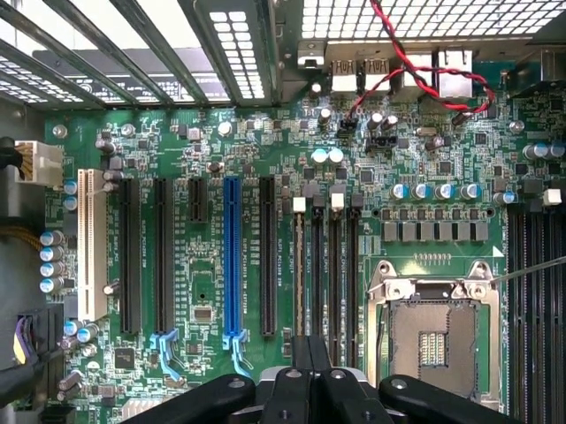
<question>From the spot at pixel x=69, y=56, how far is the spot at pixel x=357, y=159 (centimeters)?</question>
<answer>15.1 centimeters</answer>
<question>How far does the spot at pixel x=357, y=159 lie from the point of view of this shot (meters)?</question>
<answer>0.206 meters</answer>
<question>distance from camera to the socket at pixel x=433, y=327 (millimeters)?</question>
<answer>202 millimeters</answer>
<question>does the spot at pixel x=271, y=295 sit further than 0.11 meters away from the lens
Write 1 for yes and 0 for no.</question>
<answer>1</answer>
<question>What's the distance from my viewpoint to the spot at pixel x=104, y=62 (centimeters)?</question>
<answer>20.8 centimeters</answer>
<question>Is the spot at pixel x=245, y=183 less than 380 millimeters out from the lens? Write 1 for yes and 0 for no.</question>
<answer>1</answer>
